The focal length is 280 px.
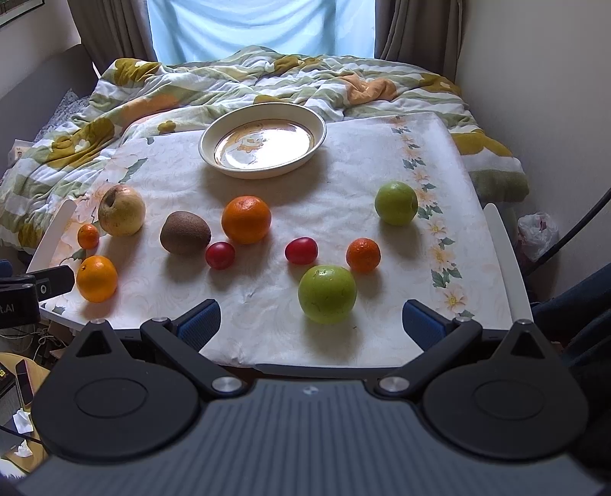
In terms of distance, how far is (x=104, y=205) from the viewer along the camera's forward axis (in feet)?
0.979

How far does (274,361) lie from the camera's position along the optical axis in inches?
9.26

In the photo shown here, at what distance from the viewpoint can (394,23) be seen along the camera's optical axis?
107.2cm

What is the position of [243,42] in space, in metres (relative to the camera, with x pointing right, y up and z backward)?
(-0.371, 1.078, -1.305)

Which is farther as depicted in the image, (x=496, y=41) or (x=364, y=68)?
(x=364, y=68)

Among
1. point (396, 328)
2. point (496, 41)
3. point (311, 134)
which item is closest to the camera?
point (396, 328)

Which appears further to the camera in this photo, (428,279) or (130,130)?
(130,130)

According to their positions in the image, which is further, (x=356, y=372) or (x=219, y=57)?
(x=219, y=57)

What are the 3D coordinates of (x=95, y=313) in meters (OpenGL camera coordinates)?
(-0.257, -0.095, -0.261)

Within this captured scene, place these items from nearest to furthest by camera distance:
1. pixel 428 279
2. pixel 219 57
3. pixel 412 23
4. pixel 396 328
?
pixel 396 328 → pixel 428 279 → pixel 412 23 → pixel 219 57

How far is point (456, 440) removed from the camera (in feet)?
0.117

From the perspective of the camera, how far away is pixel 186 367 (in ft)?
0.205

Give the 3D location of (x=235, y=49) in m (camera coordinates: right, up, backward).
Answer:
(-0.418, 1.053, -1.339)

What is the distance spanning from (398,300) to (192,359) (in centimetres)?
23.9

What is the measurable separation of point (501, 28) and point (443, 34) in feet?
1.519

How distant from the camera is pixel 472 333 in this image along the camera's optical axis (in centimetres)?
7.5

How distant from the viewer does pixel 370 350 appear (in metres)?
0.239

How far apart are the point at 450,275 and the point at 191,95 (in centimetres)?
102.1

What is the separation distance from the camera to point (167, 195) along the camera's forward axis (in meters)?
0.375

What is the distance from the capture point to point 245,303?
0.900 feet

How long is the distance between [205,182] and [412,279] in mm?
305

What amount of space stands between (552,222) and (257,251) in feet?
2.664

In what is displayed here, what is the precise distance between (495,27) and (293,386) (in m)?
1.273
